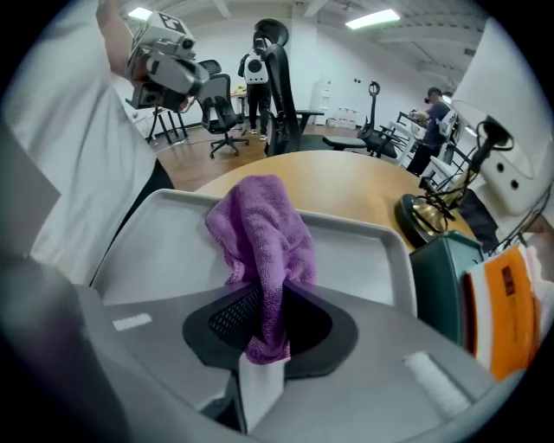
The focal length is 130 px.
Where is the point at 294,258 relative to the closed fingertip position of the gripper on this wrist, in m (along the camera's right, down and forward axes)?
(0.023, -0.016, 0.006)

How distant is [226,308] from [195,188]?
4.876ft

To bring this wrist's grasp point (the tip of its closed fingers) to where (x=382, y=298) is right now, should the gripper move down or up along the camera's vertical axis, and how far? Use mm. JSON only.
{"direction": "down", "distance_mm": 27}

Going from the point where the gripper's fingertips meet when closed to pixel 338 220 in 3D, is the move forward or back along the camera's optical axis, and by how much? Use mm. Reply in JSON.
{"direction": "forward", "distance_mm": 27}

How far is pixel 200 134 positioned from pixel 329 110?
2.875m

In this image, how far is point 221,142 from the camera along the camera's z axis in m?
1.580

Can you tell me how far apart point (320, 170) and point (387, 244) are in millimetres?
174

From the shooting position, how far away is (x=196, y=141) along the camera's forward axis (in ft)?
6.568

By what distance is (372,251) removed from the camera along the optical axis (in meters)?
0.127

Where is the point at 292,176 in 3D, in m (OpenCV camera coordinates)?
(0.028, -0.072, 0.224)

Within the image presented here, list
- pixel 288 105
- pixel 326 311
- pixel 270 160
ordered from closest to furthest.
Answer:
1. pixel 326 311
2. pixel 270 160
3. pixel 288 105

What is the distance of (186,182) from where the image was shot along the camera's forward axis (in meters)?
1.286

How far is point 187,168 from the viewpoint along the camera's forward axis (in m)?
1.469

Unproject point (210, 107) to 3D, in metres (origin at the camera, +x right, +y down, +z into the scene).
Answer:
(-0.770, -1.291, 1.162)

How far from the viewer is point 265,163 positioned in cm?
24.9

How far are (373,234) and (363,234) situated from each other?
1.3cm

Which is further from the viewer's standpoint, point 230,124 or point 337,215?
point 230,124

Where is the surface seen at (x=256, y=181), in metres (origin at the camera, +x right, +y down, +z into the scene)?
(-0.020, -0.037, 0.129)

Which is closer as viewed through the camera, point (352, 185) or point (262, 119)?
point (352, 185)

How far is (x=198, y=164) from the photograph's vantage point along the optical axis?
4.921 feet

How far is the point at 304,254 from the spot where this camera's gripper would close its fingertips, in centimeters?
3.8

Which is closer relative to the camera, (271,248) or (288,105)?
(271,248)

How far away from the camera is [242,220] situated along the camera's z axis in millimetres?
114

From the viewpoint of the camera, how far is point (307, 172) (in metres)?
0.234

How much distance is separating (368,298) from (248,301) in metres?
0.112

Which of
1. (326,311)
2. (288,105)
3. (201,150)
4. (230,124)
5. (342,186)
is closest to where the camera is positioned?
(326,311)

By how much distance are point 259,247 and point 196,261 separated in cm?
7.5
